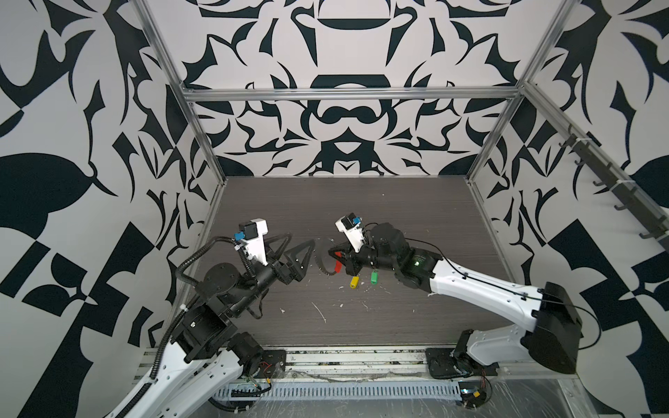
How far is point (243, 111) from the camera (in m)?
1.020
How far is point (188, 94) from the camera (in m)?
0.940
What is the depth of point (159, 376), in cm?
43.6
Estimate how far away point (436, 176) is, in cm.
126.7
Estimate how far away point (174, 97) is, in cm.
93.9
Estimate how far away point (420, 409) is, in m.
0.686
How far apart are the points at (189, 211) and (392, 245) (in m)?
0.819
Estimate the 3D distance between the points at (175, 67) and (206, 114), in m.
0.184
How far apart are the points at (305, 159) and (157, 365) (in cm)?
91.0
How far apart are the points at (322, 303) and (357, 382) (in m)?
0.239
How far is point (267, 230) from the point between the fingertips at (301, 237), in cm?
10.1
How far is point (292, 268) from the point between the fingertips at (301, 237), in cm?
10.5
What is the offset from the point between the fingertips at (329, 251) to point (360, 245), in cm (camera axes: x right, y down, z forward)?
7.9, -2.9, -7.2
